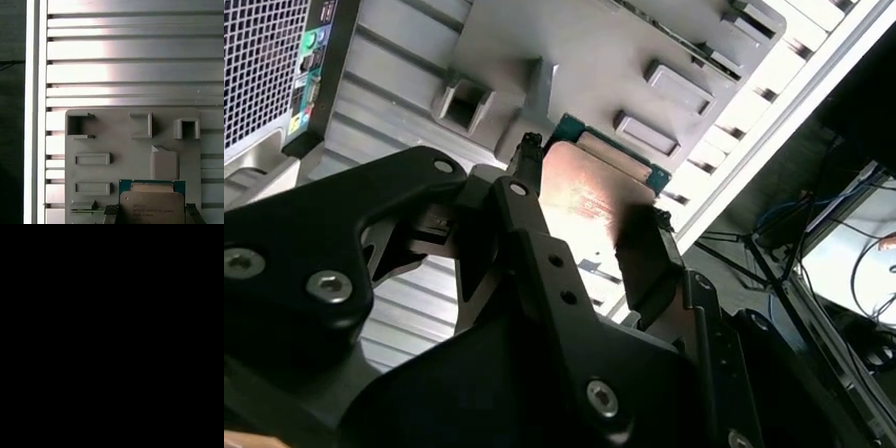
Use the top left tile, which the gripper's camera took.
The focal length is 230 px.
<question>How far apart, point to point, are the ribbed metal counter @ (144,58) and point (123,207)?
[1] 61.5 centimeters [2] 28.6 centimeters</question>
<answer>2</answer>
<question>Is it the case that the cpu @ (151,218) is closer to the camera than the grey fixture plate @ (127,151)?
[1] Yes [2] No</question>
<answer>1</answer>
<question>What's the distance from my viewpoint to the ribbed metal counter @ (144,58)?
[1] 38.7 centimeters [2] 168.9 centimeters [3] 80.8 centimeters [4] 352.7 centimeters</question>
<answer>1</answer>
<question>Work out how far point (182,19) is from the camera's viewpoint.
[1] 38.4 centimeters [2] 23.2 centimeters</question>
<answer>1</answer>
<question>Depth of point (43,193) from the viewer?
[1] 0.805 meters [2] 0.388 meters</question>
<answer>2</answer>
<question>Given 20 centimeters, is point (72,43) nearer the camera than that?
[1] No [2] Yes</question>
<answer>1</answer>
